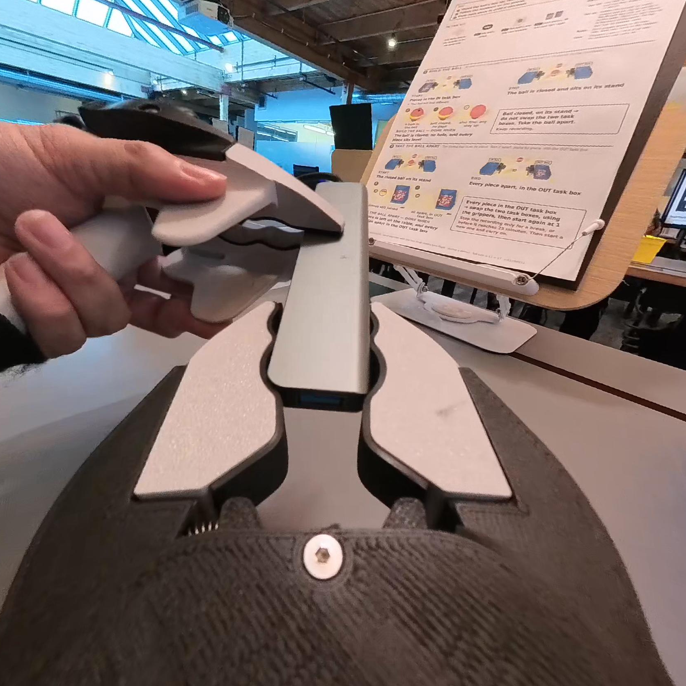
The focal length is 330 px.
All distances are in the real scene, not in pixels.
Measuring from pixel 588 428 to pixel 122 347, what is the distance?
1.447 feet

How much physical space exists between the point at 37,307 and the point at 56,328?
0.034 ft

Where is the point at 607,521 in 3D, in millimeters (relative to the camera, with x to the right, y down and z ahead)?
(164, 111, 226)

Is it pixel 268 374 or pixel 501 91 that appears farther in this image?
pixel 501 91

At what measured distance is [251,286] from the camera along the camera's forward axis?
15.4cm

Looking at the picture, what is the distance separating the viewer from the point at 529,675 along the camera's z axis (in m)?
0.044

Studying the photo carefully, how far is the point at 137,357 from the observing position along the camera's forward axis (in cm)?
30.1

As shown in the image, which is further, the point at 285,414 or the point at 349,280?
the point at 285,414

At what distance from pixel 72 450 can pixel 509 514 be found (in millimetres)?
245

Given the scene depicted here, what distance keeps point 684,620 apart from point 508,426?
0.648 feet

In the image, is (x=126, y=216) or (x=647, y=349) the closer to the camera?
(x=126, y=216)

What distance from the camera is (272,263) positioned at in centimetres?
15.9

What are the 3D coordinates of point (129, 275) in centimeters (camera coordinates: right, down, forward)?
(-10.2, -3.3, 14.9)

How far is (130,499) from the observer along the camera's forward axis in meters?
0.060

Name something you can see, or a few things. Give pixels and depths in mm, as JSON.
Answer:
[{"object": "silver hex screw", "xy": [322, 556], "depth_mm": 55}]

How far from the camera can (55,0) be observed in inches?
167.70

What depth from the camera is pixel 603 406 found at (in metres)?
0.355

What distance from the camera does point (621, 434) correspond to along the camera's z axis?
12.48 inches
